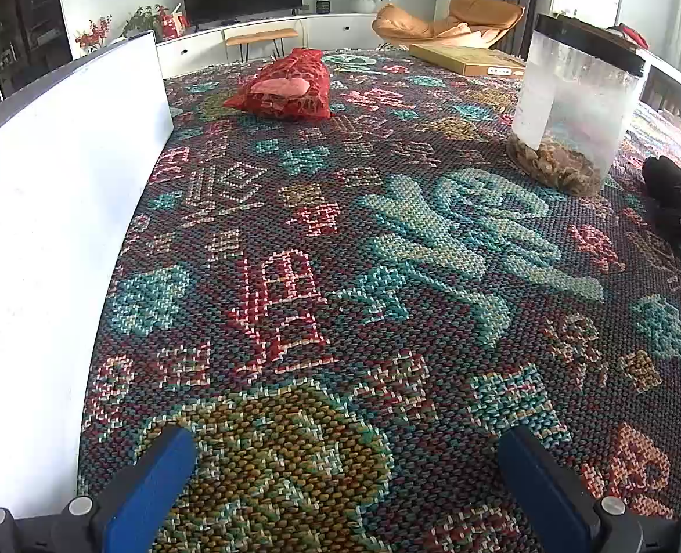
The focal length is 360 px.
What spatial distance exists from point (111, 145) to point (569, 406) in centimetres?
25.5

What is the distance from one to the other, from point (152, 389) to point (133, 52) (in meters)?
0.223

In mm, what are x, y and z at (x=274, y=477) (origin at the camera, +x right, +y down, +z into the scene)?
(-21, 62, 97)

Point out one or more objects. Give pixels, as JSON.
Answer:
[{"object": "white board", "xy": [20, 218]}, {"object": "red mesh bag", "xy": [283, 89]}]

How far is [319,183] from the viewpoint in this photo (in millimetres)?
208

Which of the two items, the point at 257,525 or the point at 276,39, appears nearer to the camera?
the point at 257,525

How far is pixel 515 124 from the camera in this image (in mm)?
225

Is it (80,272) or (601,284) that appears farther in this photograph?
(601,284)

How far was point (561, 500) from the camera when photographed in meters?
0.060

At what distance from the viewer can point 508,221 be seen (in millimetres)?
185

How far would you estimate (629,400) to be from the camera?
109 millimetres

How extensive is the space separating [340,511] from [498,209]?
0.176 m

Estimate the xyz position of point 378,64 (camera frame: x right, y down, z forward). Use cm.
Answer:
(5.0, -29.5, 43.0)

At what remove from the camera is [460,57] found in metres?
0.418

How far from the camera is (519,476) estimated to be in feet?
0.270

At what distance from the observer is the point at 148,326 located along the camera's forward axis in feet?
0.451

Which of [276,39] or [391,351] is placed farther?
[276,39]

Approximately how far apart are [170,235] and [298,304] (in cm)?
8.9
